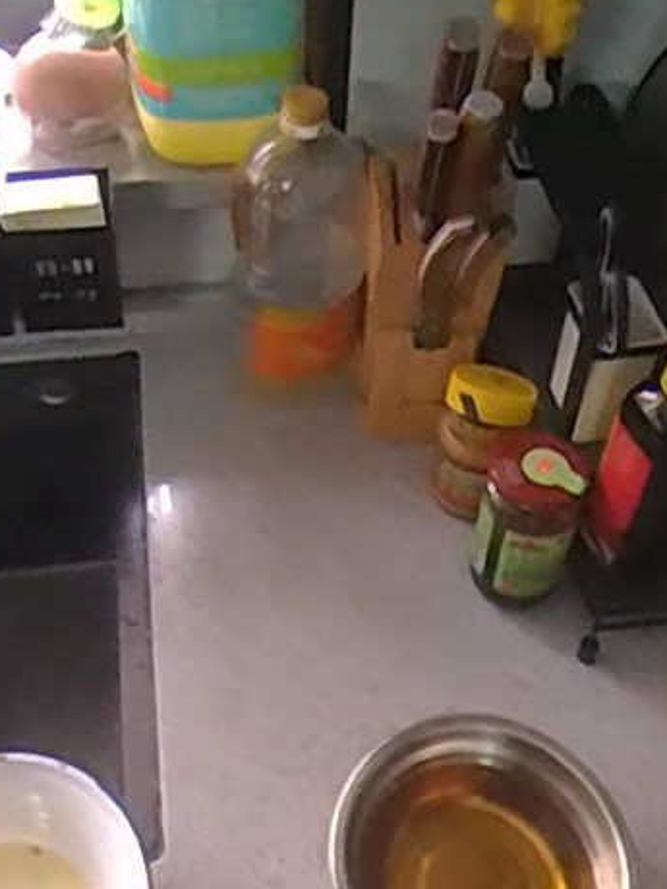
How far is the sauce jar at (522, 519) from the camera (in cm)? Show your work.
Endpoints: (550, 434), (503, 606)
Real size ≈ 12.5 cm
Size in the image = sqrt((550 - 503)^2 + (606 - 434)^2) = 178 px
Focal length ≈ 1130 px
Distance from the camera = focal length * real size / size in the image = 1130 * 12.5 / 178 = 79.4 cm
